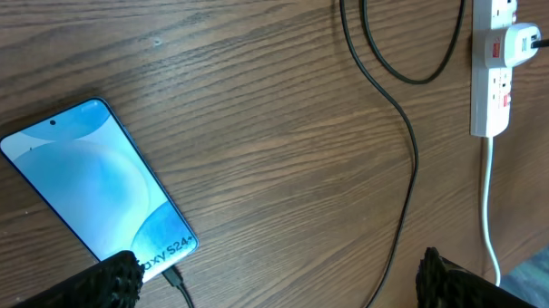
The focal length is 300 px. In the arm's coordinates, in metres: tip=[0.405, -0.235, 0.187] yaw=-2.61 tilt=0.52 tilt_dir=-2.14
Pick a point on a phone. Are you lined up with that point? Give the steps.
Phone: at (73, 154)
Where the gripper would land: (182, 156)
Error right in the image ≈ -0.079 m
Error up in the image ≈ 0.009 m
Image right, in the arm's axes = (cos(yaw), sin(yaw)) = (cos(-2.61), sin(-2.61)) = (-0.862, -0.507)
Image up, in the arm's axes = (-sin(yaw), cos(yaw)) = (0.507, -0.862)
Move = error right × image right + error up × image up = -0.079 × (-0.862, -0.507) + 0.009 × (0.507, -0.862) = (0.073, 0.032) m
New position = tip + move = (0.405, -0.235) + (0.073, 0.032) = (0.478, -0.203) m
Length of the move = √(0.073² + 0.032²) = 0.080 m
Lined up (within 0.02 m)? 0.080 ≥ 0.02, so no
